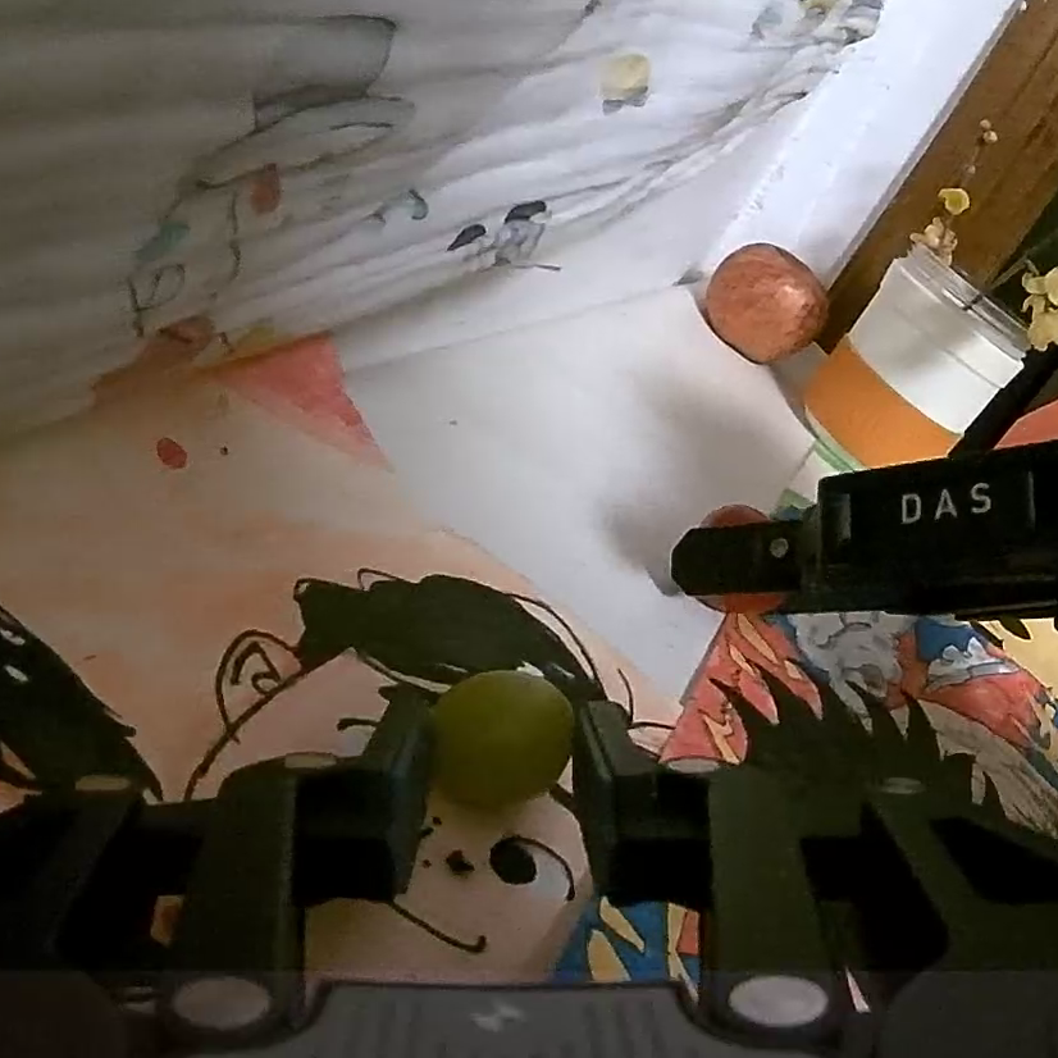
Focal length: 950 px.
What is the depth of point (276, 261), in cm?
16.3
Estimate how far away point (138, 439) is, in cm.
18.0
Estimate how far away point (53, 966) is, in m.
0.061
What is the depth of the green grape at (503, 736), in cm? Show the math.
True size ≈ 2.4 cm
Endpoints: (499, 670), (508, 805)
Apparent size = √((508 - 499)² + (805 - 670)²) = 135 px
Depth = focal length × true size / apparent size = 950 × 2.4 / 135 = 16.9 cm
